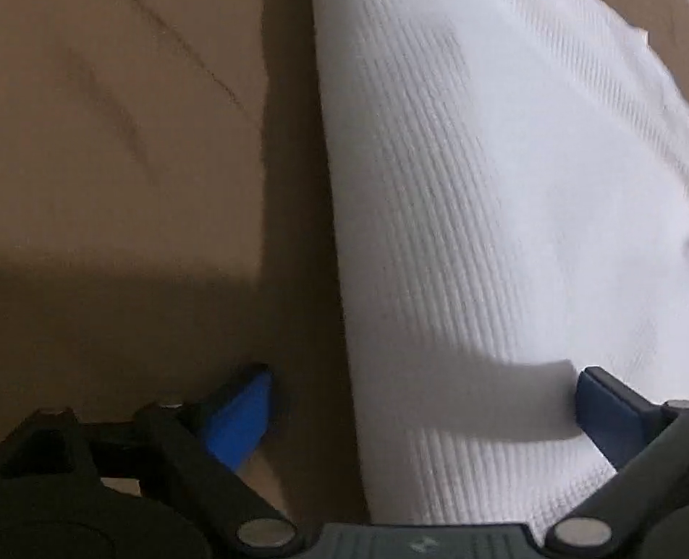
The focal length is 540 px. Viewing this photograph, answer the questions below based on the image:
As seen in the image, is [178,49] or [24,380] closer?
[24,380]

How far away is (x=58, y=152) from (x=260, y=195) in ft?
0.19

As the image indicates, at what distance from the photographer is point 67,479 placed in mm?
73

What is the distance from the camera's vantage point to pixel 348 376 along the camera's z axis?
144 millimetres

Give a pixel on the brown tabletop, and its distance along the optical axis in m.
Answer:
(53, 94), 0.125 m

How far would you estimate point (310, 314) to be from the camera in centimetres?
14.4

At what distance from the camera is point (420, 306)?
0.433 ft

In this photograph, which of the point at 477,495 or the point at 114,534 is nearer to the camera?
the point at 114,534

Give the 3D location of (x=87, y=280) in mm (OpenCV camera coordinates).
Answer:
(-60, 1, 117)

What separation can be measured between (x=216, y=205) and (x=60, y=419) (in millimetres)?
70

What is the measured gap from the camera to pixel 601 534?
0.199 feet

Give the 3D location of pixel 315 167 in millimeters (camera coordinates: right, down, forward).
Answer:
(-9, -34, 161)

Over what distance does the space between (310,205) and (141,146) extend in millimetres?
51

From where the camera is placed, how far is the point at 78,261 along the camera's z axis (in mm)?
117

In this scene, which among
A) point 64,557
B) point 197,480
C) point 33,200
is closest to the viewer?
point 64,557

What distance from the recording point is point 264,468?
0.12 meters

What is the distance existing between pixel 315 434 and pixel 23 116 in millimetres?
112

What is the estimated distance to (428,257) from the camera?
0.441 feet
